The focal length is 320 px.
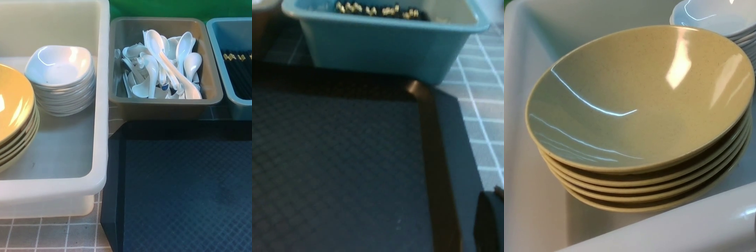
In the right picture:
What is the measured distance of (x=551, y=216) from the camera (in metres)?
0.338

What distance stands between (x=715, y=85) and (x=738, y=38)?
0.086 m

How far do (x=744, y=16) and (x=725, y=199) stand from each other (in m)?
0.298

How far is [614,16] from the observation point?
1.893ft

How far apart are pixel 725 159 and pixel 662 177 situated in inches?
2.35

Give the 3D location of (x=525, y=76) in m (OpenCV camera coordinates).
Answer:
(-0.136, -0.065, 0.433)

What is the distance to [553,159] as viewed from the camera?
0.269 meters

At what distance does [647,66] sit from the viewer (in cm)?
38.6

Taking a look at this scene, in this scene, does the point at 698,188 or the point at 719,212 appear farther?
the point at 698,188

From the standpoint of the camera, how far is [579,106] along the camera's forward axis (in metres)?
0.368

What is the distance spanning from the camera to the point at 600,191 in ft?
0.830

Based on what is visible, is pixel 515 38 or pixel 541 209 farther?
pixel 515 38

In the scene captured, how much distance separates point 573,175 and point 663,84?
17.5 centimetres

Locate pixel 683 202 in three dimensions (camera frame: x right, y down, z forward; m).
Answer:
(0.043, 0.063, 0.253)

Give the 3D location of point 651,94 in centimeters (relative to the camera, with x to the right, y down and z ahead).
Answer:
(2.7, -3.9, 38.8)

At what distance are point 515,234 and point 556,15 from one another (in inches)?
15.88

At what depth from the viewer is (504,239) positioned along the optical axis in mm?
256

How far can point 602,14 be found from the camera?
572 mm

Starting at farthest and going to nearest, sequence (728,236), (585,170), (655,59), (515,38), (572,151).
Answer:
(515,38) > (655,59) > (572,151) > (585,170) > (728,236)

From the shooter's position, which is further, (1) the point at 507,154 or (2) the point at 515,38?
(2) the point at 515,38

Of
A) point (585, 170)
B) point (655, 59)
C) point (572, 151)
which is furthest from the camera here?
point (655, 59)

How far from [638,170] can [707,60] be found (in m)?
0.169

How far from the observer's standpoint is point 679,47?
364 mm
